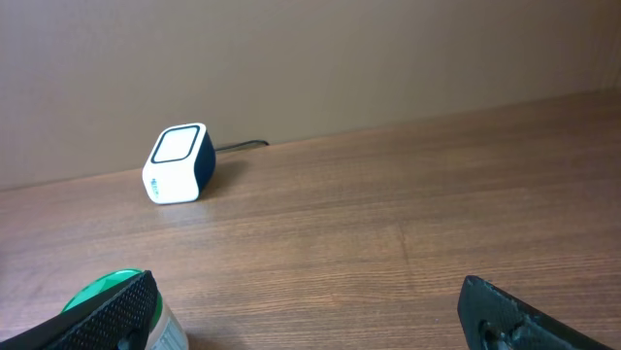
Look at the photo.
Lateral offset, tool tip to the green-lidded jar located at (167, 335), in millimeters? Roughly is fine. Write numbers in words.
one hundred two millimetres to the left
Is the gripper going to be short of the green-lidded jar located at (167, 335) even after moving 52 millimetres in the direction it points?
yes
